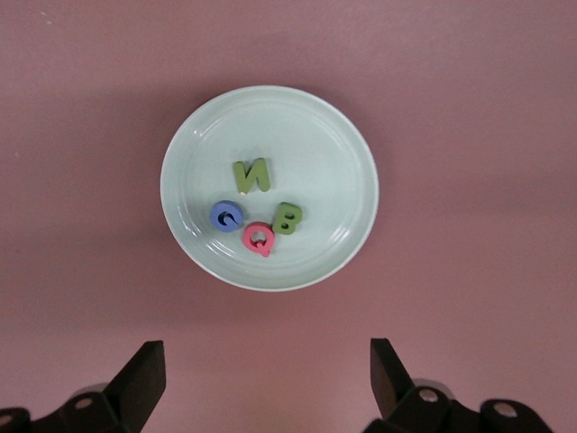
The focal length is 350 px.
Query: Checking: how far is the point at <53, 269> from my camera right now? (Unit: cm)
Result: The camera is 38.3 cm from the point at <53, 269>.
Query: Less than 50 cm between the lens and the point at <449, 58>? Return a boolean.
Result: true
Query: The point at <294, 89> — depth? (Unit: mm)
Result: Roughly 280 mm from the viewpoint.
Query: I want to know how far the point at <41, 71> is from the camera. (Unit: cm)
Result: It's roughly 30.2 cm from the lens.
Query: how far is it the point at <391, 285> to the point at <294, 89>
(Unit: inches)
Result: Around 9.1 in.
